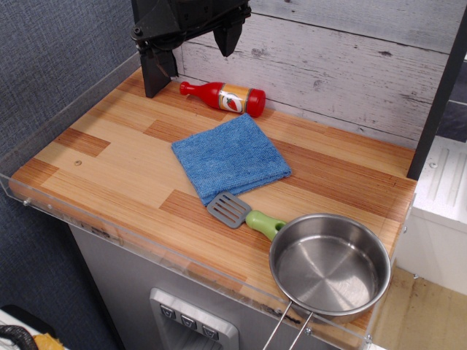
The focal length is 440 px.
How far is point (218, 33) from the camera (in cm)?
42.5
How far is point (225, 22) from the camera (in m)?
0.383
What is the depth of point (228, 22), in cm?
37.9
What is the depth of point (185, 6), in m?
0.329
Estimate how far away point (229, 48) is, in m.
0.411
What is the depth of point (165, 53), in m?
0.370
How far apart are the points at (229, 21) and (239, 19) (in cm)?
0.9
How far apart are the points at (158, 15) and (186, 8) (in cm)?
3.9
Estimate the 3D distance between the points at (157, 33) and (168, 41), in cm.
1.9
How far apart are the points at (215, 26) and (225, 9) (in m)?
0.024
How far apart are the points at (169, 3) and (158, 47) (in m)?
0.036
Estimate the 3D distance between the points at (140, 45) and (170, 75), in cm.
4.4
